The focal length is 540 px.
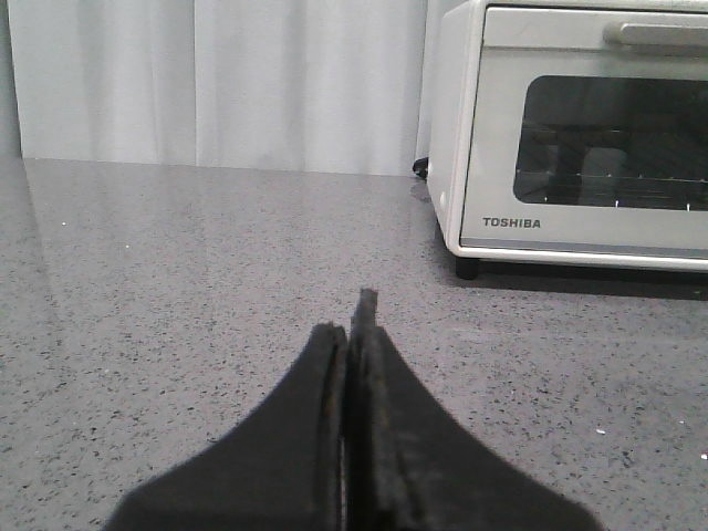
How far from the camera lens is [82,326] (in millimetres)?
341

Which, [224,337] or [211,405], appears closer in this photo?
[211,405]

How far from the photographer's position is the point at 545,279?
43.6 cm

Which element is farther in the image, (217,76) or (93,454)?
(217,76)

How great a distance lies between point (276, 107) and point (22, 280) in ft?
1.435

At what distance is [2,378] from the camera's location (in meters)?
0.286

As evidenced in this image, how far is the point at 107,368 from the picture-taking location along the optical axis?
29.8 cm

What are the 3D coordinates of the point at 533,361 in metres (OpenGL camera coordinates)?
(0.105, -0.070, -0.319)

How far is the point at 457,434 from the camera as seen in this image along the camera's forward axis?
0.076m

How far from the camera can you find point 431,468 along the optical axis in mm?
66

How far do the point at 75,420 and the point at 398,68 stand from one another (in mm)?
607

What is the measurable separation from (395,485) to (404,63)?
2.376 feet

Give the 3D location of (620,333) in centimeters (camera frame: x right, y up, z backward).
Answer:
(17.2, -6.0, -35.5)

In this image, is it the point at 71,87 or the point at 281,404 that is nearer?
the point at 281,404

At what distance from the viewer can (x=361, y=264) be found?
45.3 centimetres

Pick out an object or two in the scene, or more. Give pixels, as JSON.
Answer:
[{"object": "oven", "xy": [576, 134]}]

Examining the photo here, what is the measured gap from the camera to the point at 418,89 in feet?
2.449

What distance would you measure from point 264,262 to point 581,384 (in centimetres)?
25.8
